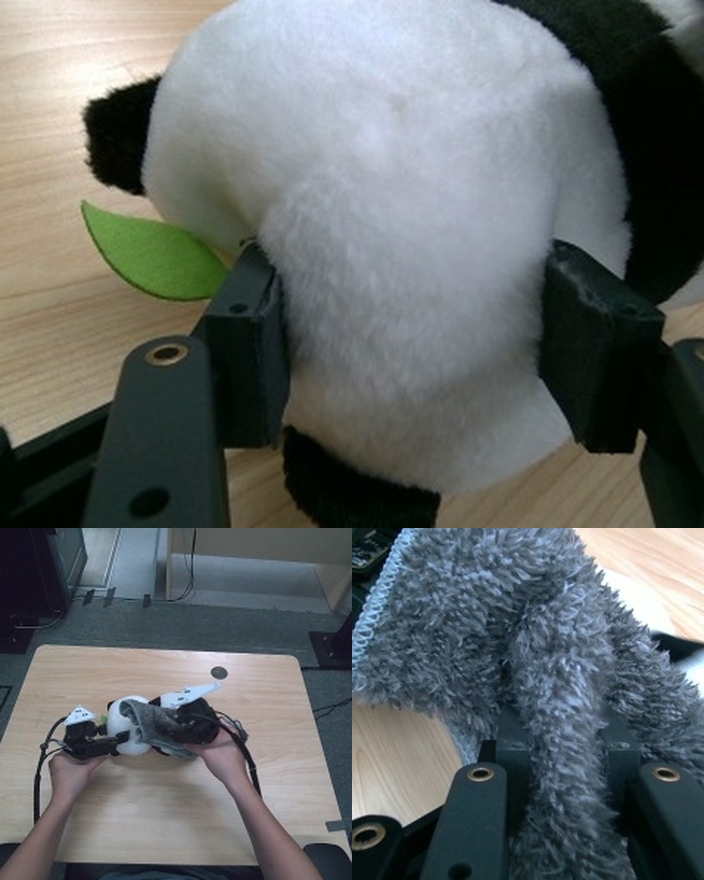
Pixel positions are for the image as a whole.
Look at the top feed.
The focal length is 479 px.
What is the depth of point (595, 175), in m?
0.111
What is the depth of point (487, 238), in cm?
9.7
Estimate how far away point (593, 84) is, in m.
0.107
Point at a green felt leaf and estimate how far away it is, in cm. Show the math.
Pixel: (154, 254)
Endpoints: (134, 287), (160, 223)
Size in the image = √((160 − 134)² + (287 − 223)²) = 69 px
Physical size ≈ 1.8 cm
Depth = focal length × physical size ÷ size in the image = 479 × 1.8 ÷ 69 = 12.5 cm
